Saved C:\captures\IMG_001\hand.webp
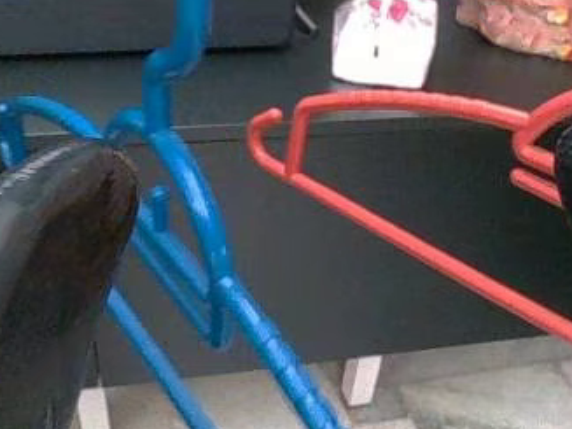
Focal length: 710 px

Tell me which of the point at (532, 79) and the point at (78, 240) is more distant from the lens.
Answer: The point at (532, 79), I'd say.
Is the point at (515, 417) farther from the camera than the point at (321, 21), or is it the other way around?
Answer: Farther: the point at (515, 417)
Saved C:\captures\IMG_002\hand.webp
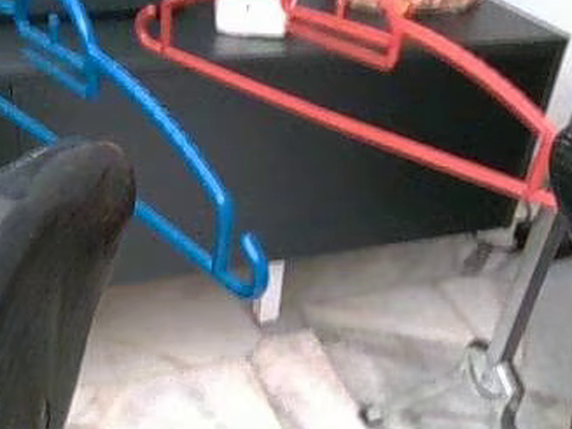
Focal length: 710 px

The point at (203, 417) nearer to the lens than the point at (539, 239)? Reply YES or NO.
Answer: NO
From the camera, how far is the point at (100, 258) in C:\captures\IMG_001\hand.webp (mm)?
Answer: About 90 mm.
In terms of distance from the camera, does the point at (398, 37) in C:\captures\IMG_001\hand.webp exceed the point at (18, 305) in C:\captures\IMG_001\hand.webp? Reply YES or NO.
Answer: YES
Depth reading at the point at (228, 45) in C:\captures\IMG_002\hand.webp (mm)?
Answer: 852 mm or so.
